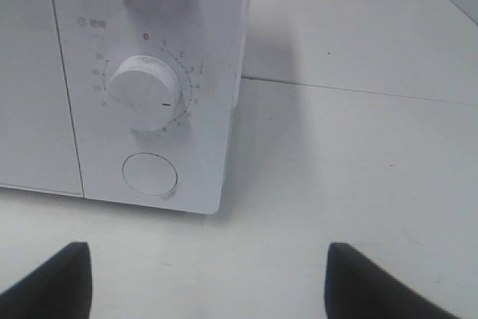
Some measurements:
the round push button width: 0.035 m
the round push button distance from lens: 0.267 m
